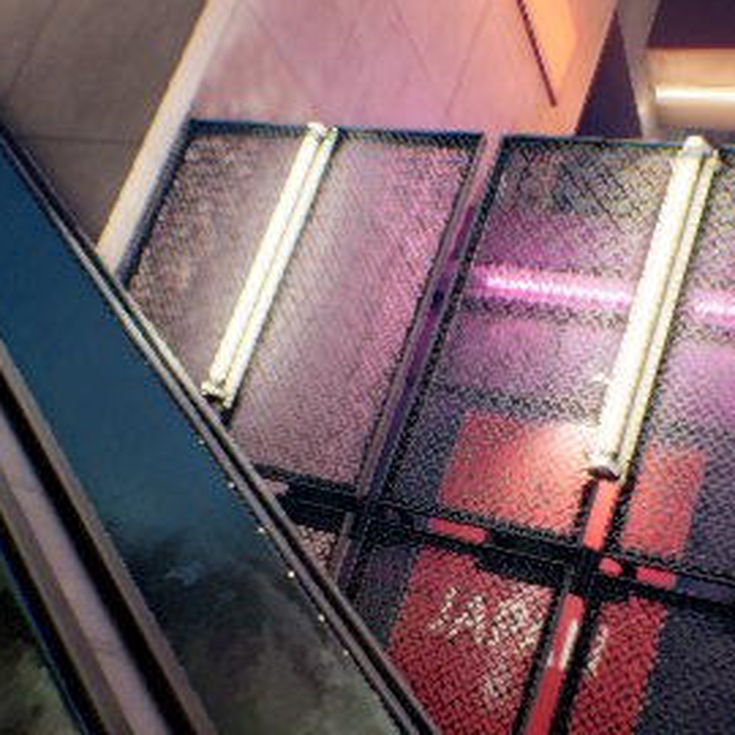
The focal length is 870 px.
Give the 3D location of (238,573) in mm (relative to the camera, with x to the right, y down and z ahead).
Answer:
(-583, 980, 4055)

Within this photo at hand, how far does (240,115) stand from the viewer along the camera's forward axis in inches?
287

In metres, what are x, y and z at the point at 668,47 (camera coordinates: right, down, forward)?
(5.60, -5.69, 16.54)

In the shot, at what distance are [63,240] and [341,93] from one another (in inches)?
140

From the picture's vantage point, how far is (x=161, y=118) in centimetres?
663

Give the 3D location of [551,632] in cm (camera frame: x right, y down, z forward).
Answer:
(88, 128, 395)

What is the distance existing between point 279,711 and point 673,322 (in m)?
2.74

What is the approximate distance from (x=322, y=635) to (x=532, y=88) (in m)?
9.63

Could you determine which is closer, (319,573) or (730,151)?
(319,573)

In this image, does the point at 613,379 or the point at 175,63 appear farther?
the point at 175,63

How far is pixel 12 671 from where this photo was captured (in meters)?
1.84

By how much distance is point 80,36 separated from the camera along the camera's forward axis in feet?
24.3

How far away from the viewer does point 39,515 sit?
7.66 ft

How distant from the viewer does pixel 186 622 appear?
406 cm

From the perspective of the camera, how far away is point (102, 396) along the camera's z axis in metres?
4.93

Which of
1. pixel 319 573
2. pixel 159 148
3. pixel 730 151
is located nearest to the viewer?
pixel 319 573

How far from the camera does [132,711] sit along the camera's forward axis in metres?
1.92

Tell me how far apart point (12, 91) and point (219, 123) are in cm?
188

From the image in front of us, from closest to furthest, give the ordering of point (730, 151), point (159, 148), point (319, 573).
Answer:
1. point (319, 573)
2. point (730, 151)
3. point (159, 148)

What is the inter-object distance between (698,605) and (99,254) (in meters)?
4.25

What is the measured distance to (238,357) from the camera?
5565mm

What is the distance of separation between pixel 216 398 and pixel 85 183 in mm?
2051

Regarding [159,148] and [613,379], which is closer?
[613,379]
